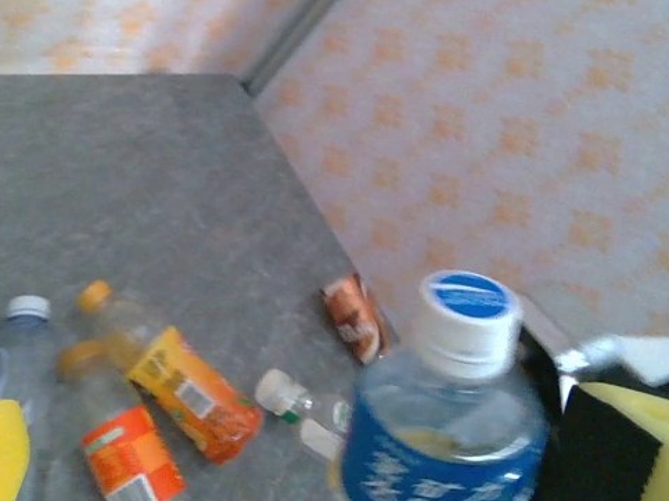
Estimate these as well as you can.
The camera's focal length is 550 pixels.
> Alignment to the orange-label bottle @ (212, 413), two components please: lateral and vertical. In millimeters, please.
70mm to the left / 304mm down
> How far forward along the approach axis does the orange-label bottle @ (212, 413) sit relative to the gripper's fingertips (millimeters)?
about 289mm
